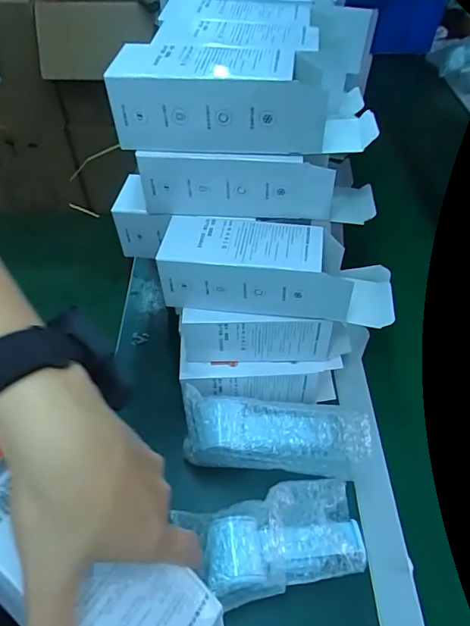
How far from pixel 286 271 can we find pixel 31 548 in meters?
0.302

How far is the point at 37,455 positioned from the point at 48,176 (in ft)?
6.471

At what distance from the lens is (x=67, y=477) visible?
21.5 cm

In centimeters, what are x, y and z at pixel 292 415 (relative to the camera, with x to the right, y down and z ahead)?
(6.4, 11.3, 49.9)

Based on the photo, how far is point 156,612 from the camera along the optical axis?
270 mm

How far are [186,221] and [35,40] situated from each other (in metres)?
1.381

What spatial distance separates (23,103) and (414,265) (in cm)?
145.8

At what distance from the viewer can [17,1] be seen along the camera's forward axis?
141.7 centimetres

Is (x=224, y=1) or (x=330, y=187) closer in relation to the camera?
(x=330, y=187)

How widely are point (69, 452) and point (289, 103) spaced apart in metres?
0.328

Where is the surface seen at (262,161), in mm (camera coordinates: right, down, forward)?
(26, -145, 432)

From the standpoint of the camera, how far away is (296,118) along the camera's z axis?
0.400 m

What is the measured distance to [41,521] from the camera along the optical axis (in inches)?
8.43

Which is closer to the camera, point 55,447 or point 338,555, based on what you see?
point 55,447

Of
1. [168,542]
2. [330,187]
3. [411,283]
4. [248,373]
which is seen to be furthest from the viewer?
[411,283]

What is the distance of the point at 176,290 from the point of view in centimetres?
47.8

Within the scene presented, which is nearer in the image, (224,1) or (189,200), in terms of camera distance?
(189,200)

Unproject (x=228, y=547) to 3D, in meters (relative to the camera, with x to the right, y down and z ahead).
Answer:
(-0.006, 0.213, 0.411)

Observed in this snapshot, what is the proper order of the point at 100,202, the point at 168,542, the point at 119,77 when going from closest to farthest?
the point at 168,542 < the point at 119,77 < the point at 100,202

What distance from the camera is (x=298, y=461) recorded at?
0.476 m

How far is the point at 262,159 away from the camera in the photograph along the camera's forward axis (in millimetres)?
431

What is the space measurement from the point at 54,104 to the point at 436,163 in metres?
1.339

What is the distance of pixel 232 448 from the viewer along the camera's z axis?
0.482 metres
